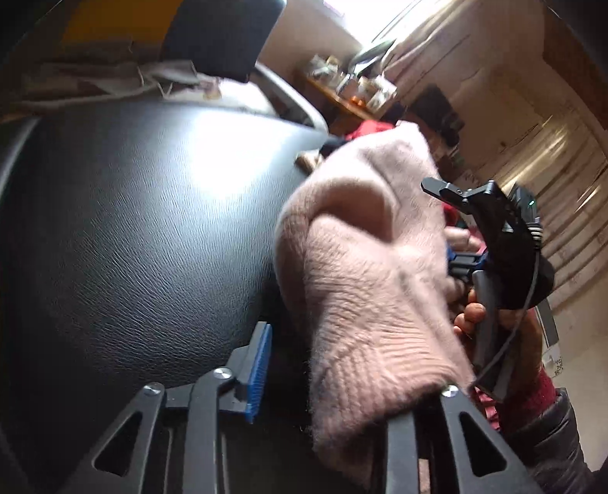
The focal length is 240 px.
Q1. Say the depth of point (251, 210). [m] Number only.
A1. 0.23

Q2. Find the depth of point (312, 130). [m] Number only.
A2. 0.46

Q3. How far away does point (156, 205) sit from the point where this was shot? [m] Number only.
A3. 0.17

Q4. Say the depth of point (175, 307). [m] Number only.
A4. 0.14

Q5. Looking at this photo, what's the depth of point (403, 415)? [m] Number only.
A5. 0.06

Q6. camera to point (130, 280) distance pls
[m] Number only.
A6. 0.13

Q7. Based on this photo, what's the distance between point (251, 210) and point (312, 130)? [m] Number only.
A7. 0.32

